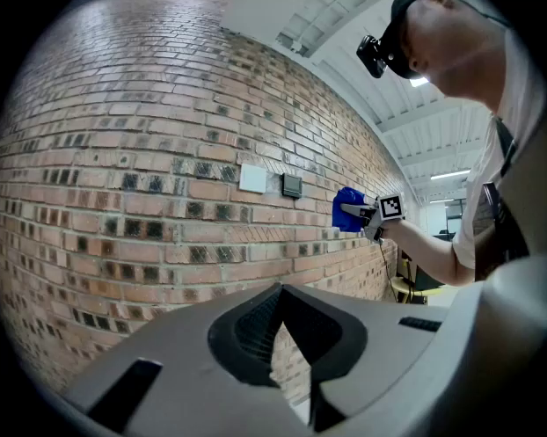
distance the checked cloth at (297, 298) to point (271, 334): Not in frame
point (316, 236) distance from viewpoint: 21.9 inches
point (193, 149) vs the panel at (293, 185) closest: Point (193, 149)
